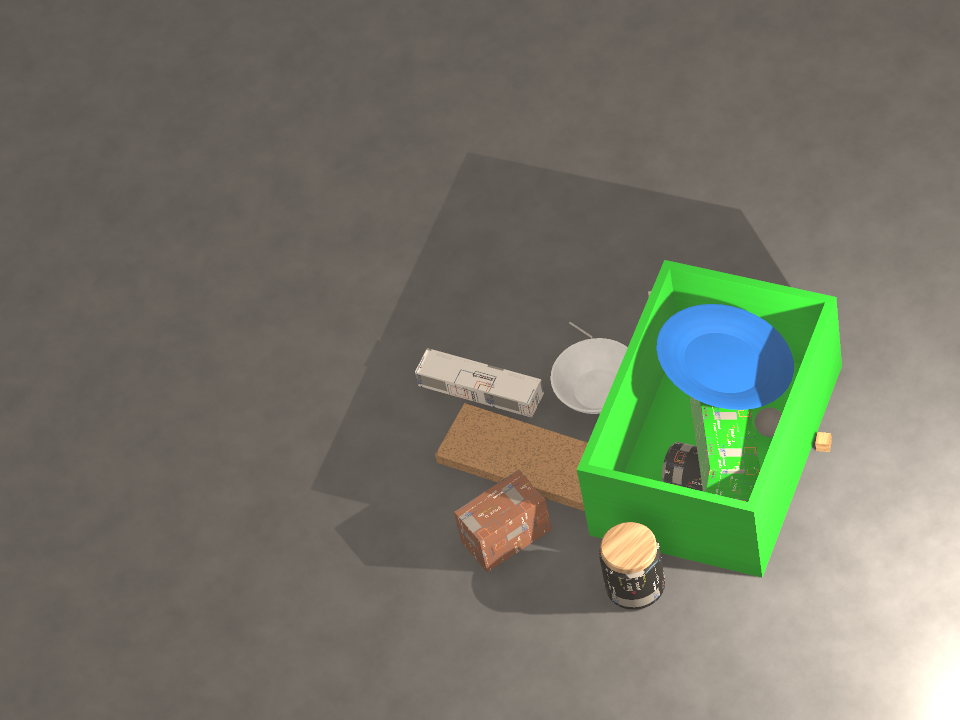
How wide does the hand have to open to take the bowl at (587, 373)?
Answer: around 0.09 m
